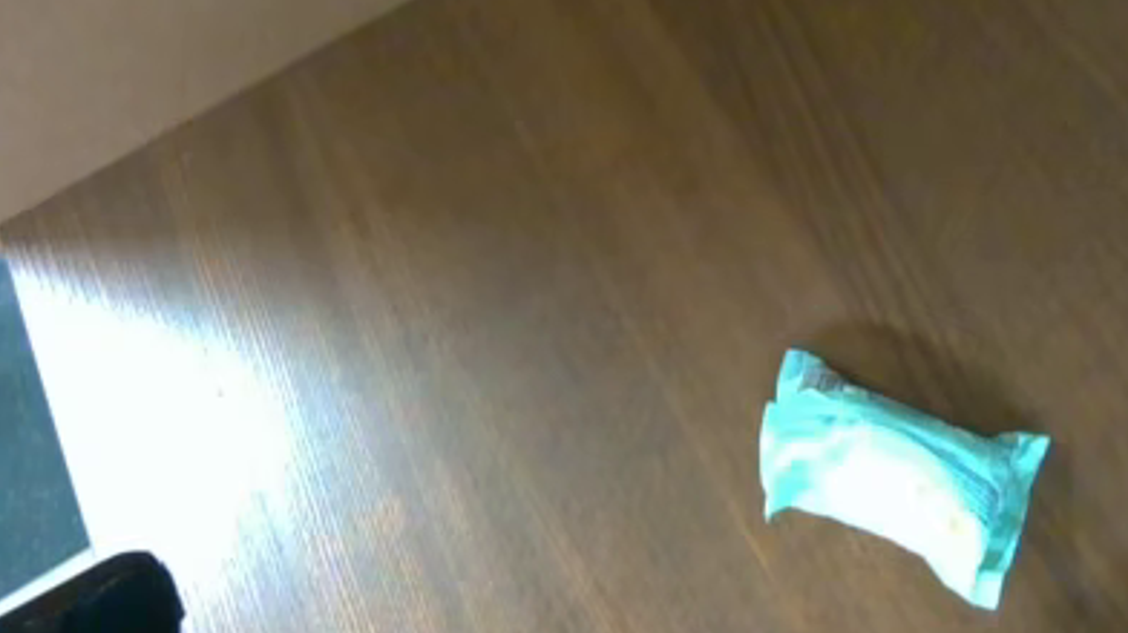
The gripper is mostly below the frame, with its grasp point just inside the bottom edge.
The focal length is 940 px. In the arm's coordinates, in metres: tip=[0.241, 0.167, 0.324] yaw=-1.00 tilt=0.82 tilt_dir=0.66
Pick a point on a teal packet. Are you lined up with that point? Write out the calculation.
Teal packet: at (876, 467)
Where the gripper would land, going straight down: (772, 619)
Gap right in the picture ≈ 0.046 m
Gap up in the picture ≈ 0.060 m
Picture right, in the arm's axes = (cos(yaw), sin(yaw)) = (cos(-1.00), sin(-1.00)) = (0.540, -0.841)
Picture up, in the arm's axes = (-sin(yaw), cos(yaw)) = (0.841, 0.540)
Move = gap right * picture right + gap up * picture up = 0.046 * (0.540, -0.841) + 0.060 * (0.841, 0.540) = (0.075, -0.006) m
New position = tip + move = (0.241, 0.167) + (0.075, -0.006) = (0.316, 0.161) m
Distance to move = sqrt(0.075^2 + (-0.006)^2) = 0.075 m
Lined up (within 0.02 m)? 0.075 >= 0.02, so no
